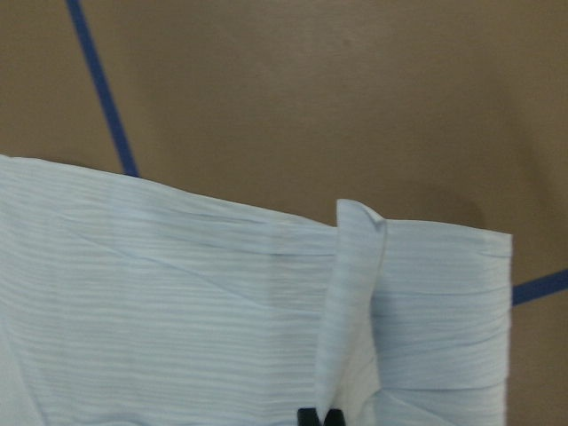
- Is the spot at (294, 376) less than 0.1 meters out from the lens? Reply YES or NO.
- NO
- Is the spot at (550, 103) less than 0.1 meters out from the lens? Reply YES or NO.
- NO
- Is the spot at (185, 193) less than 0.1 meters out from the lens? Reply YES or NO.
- NO
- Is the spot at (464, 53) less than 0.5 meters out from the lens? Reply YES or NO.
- YES
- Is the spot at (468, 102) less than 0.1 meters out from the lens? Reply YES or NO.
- NO
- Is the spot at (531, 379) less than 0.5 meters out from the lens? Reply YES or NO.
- YES
